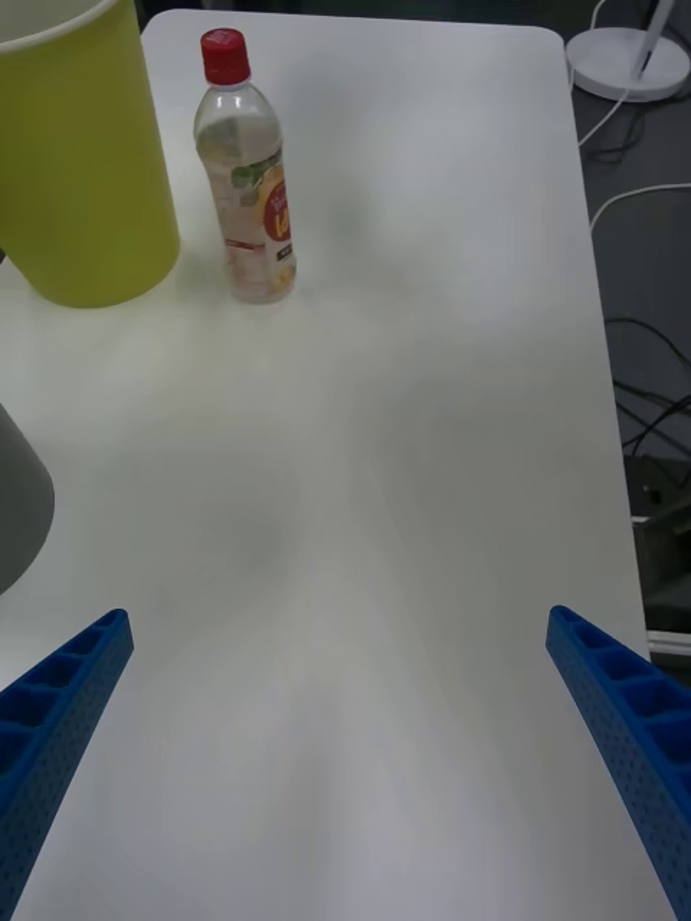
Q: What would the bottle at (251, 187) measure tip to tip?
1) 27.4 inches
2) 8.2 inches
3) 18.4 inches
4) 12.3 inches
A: 2) 8.2 inches
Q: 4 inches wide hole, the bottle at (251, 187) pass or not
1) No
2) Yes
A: 2) Yes
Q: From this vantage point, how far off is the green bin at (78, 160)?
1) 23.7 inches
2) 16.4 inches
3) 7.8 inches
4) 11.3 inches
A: 2) 16.4 inches
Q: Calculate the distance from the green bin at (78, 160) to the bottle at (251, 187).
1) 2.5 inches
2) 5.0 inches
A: 2) 5.0 inches
